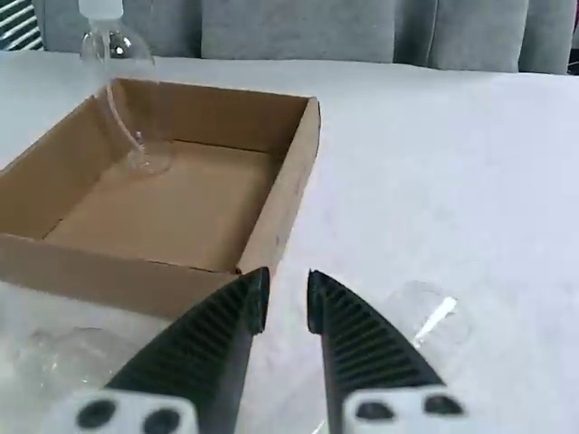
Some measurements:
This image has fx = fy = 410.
the cardboard box at pixel x=181, y=207 distance from lens: 0.282 metres
distance camera to the surface at x=230, y=216: 0.275 metres
further back: the surface at x=498, y=266 or the surface at x=490, y=116: The surface at x=490, y=116
the surface at x=421, y=417 camera range: 0.074 metres
